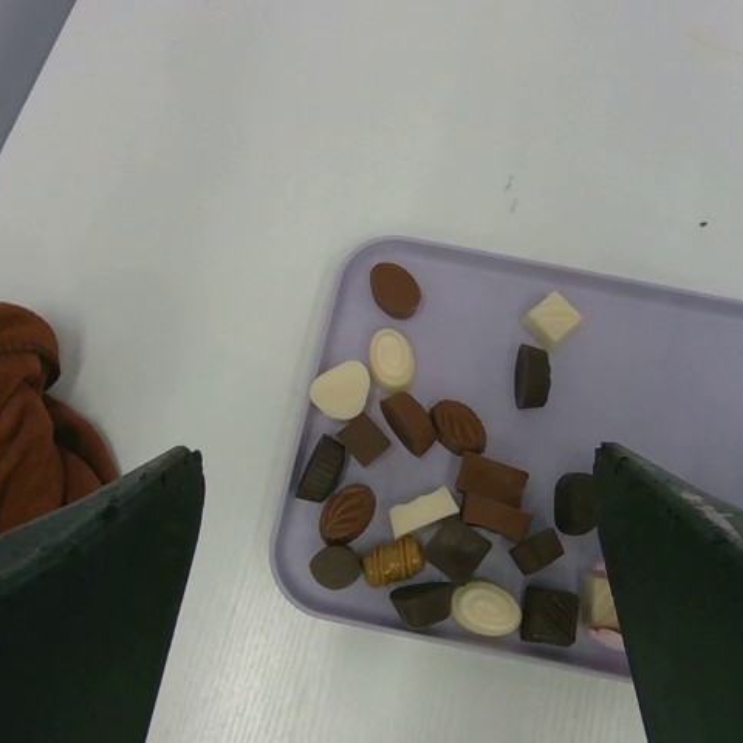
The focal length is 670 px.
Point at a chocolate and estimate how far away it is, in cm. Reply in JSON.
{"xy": [435, 496], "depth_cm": 34.7}
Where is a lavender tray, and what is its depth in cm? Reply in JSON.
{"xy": [698, 372], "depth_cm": 39.2}
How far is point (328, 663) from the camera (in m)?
0.338
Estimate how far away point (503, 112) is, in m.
0.451
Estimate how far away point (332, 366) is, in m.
0.387
